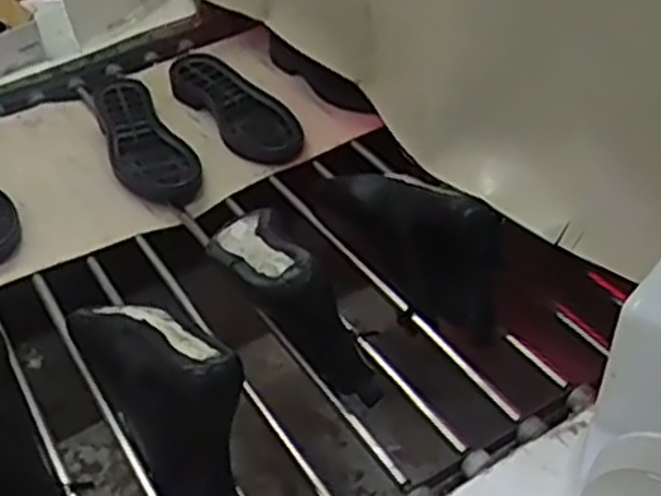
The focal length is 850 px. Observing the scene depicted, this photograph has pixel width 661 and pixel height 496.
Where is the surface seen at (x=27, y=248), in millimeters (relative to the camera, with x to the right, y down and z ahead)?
(-325, 1, 898)

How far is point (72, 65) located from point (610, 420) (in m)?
0.89

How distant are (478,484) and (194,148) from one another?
22.98 inches

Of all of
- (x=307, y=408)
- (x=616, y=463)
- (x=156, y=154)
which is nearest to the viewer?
(x=616, y=463)

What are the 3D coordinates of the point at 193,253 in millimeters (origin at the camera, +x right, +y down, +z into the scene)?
(-148, 6, 907)

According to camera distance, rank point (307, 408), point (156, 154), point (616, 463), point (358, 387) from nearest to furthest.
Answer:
point (616, 463) < point (358, 387) < point (307, 408) < point (156, 154)

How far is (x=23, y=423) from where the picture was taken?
0.69 m

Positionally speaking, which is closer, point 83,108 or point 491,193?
point 491,193

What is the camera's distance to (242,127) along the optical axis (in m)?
1.07

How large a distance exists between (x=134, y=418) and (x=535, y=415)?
0.33 meters

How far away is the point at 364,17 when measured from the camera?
38.22 inches

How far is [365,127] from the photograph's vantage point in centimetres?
102.1

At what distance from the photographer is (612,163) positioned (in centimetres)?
82.2

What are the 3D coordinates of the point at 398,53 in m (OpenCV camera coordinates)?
(0.067, -0.190, 0.840)

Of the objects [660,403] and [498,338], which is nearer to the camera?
[660,403]

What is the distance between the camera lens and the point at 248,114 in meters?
1.08

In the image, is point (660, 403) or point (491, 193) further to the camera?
point (491, 193)

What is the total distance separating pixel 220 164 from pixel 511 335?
16.60 inches

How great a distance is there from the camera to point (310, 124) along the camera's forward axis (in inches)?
42.61

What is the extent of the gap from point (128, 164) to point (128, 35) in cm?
33.6

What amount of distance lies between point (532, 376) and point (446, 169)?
0.21 metres

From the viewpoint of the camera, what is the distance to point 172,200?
3.167 ft

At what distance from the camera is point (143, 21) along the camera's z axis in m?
1.26
